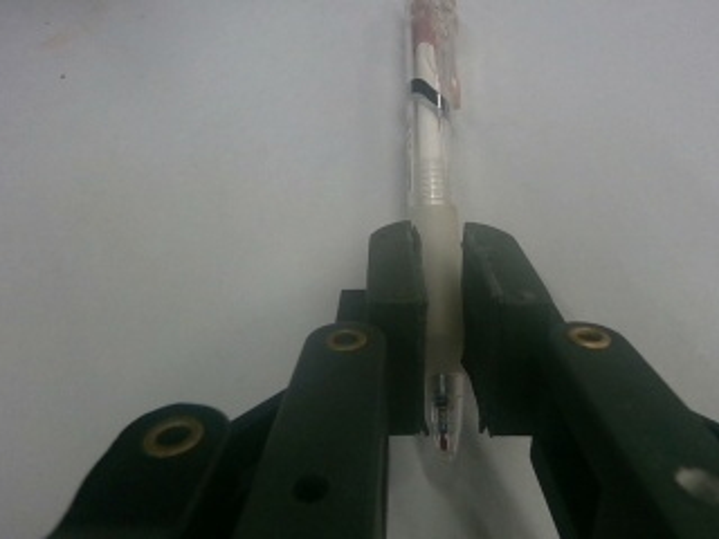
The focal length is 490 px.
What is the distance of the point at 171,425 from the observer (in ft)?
0.205

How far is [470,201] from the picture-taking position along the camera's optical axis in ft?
0.387

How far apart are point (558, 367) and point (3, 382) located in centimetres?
10.7

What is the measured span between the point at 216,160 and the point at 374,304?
74 millimetres

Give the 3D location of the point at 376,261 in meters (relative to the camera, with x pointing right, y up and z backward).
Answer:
(0.003, 0.001, -0.090)

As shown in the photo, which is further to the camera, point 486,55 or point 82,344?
point 486,55

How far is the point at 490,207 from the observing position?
12.1 cm

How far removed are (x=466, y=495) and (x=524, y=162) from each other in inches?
3.32

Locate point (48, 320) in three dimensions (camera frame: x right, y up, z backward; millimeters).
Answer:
(-67, -11, -111)

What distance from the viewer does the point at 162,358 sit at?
106 millimetres

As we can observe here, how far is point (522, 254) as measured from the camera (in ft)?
0.288

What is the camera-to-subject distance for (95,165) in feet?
0.432

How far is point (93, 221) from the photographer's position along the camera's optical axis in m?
0.123

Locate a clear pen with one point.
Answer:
[434, 183]

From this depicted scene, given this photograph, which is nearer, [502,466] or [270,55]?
[502,466]

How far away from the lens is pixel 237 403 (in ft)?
0.331

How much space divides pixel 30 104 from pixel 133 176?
0.042m

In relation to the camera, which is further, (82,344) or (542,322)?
(82,344)
